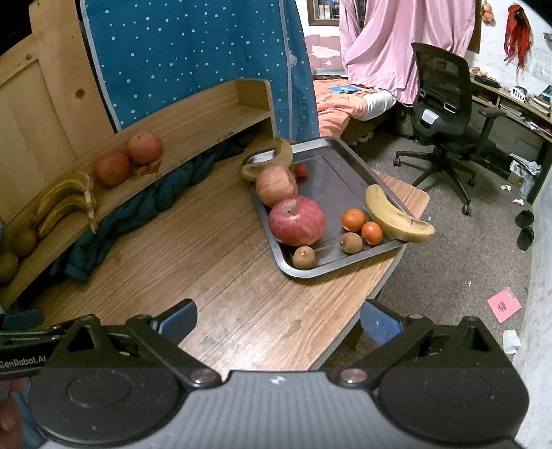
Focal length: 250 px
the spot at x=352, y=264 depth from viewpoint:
295 millimeters
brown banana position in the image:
x=281, y=155
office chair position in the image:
x=445, y=114
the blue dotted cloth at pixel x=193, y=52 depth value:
415 millimeters
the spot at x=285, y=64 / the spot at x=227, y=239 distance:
476 millimeters
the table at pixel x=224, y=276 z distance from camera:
321 millimeters
